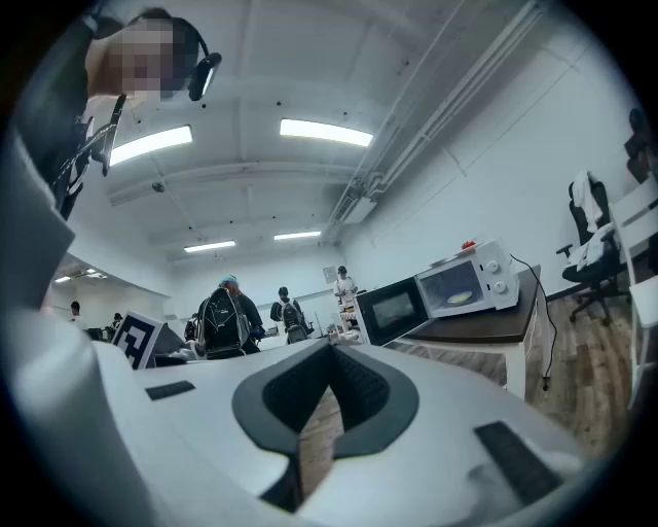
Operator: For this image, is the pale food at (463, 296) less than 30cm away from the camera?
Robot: no
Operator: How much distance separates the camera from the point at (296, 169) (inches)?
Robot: roughly 104.9in
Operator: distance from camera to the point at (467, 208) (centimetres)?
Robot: roughly 183.9cm
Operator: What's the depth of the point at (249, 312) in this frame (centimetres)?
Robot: roughly 111.5cm
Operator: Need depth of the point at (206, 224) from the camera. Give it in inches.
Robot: roughly 121.9in
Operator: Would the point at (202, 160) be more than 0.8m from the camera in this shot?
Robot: yes
